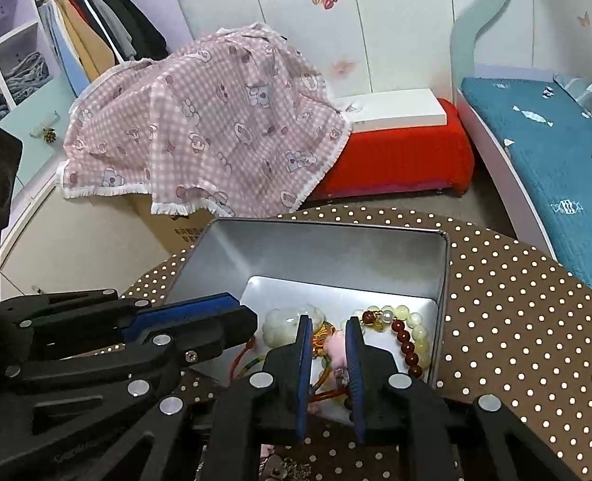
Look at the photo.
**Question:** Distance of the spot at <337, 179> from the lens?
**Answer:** I'd estimate 115.7 cm.

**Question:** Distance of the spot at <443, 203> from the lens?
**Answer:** I'd estimate 113.4 cm.

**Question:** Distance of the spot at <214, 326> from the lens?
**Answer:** I'd estimate 11.3 cm.

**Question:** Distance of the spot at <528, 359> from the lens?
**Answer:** I'd estimate 12.4 cm.

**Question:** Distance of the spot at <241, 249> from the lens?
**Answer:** I'd estimate 19.9 cm.

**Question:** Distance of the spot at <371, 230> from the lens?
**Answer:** I'd estimate 14.4 cm.

